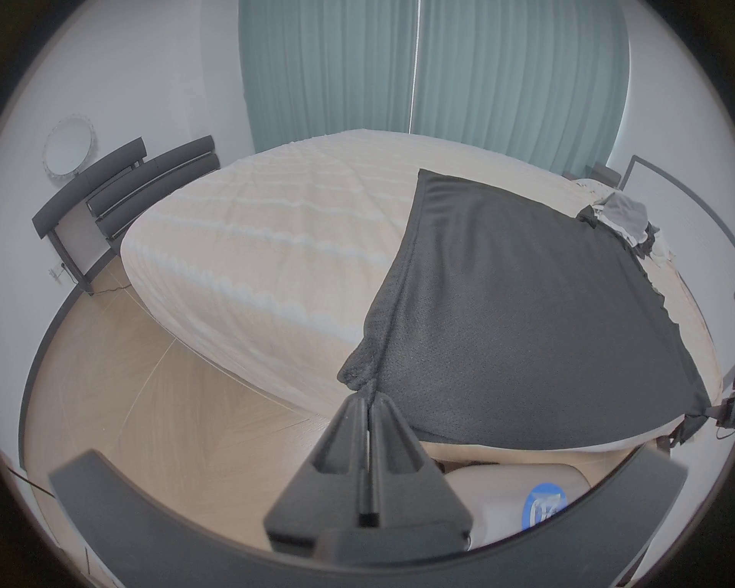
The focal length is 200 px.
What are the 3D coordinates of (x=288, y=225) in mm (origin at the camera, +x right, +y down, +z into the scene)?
(-92, -81, 219)

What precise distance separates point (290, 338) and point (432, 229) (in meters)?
0.174

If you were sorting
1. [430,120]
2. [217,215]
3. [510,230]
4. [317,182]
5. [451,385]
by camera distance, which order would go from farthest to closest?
1. [430,120]
2. [317,182]
3. [217,215]
4. [510,230]
5. [451,385]

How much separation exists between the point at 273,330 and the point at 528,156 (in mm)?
1984

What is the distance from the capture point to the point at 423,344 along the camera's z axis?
12.0 centimetres

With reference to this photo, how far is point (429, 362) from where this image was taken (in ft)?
0.372

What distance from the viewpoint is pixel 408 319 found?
5.14 inches

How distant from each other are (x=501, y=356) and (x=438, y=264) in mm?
87

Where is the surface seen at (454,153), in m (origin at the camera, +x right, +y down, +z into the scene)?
(0.332, -0.530, 0.615)

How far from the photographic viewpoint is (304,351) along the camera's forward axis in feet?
0.524

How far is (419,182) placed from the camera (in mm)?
302

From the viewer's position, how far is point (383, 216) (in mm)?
237

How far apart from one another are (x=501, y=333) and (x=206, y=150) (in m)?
2.307

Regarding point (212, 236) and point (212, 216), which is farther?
point (212, 216)

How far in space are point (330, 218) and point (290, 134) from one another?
2.095 m

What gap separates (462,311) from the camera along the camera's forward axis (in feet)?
0.436

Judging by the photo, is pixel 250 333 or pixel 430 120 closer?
pixel 250 333

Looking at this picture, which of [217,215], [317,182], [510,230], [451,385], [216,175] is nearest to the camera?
[451,385]

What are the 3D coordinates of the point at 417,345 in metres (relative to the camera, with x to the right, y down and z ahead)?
(0.032, 0.032, 0.120)

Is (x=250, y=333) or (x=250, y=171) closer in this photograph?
(x=250, y=333)

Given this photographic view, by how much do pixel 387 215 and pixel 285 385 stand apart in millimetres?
255

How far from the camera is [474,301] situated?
137mm

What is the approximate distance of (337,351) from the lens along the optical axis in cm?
14.8
